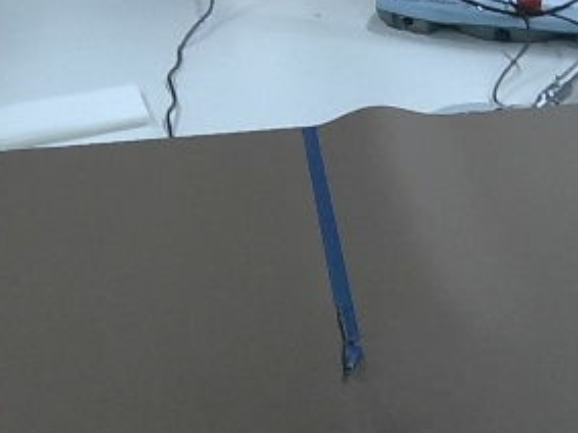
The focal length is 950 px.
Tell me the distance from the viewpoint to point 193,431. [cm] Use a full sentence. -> Measured from the camera, point 193,431 is 44.0 cm away.
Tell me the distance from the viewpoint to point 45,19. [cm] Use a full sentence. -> Measured from the camera, point 45,19 is 113.1 cm away.
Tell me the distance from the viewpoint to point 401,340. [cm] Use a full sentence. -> Measured from the camera, point 401,340 is 48.0 cm away.
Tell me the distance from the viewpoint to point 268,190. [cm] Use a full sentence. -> Measured from the camera, point 268,190 is 60.4 cm away.
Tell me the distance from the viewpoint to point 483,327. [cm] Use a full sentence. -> Measured from the camera, point 483,327 is 48.3 cm away.
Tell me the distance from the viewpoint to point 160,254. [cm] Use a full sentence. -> Measured from the camera, point 160,254 is 55.6 cm away.
